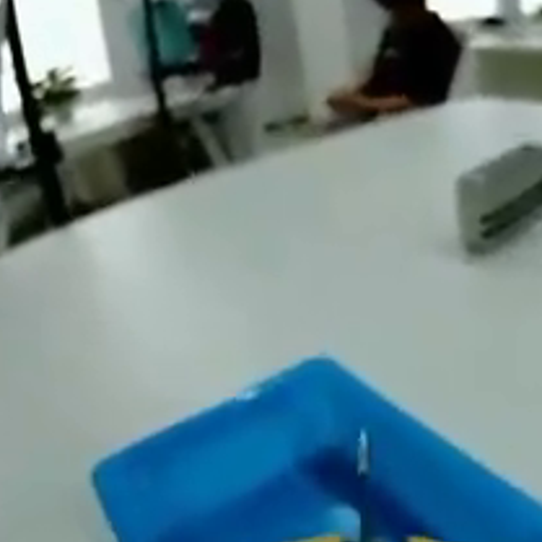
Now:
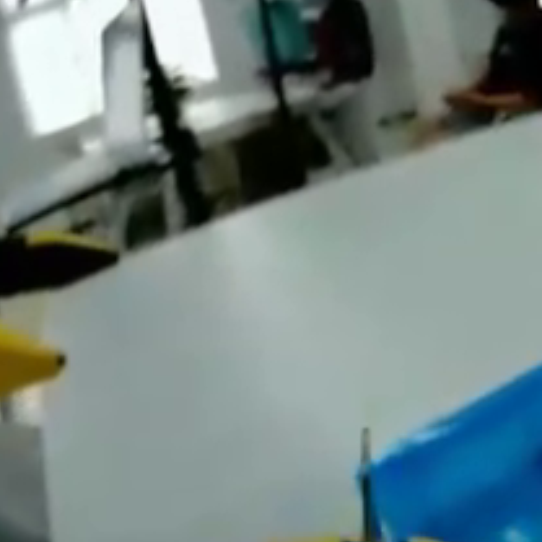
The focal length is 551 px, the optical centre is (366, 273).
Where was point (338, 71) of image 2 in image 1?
[220, 73]
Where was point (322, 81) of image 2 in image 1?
[206, 84]
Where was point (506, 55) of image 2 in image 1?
[392, 58]
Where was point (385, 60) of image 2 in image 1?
[274, 63]
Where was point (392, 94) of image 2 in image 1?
[284, 98]
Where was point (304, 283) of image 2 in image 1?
[131, 287]
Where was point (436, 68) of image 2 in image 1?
[327, 72]
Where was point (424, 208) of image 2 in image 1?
[263, 210]
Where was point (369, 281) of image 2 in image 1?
[190, 283]
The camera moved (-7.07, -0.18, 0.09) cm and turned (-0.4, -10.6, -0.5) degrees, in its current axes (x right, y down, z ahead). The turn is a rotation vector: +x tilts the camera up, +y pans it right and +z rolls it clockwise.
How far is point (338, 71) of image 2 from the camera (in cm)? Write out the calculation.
Match in image 1: (220, 73)
Lens distortion: too large to triangulate
Depth by eye ≈ 239.1 cm
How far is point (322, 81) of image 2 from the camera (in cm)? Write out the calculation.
Match in image 1: (206, 84)
Lens distortion: too large to triangulate
Depth by eye ≈ 240.8 cm
